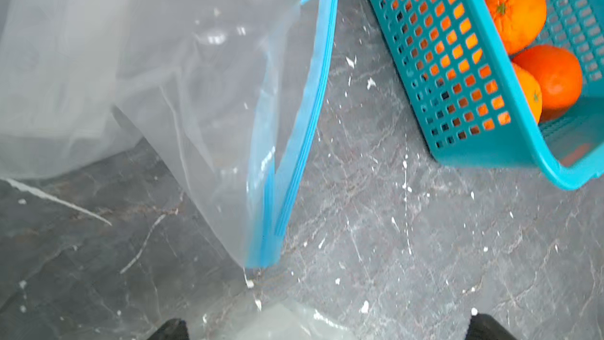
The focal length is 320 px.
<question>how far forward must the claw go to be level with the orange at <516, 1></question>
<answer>approximately 273 mm</answer>
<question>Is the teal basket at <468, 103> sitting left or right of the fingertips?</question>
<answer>right</answer>
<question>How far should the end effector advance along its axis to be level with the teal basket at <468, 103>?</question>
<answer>approximately 162 mm</answer>
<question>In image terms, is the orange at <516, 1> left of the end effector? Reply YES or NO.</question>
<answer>NO</answer>
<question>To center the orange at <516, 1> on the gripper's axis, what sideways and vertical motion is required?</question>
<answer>179 mm right; 74 mm up</answer>
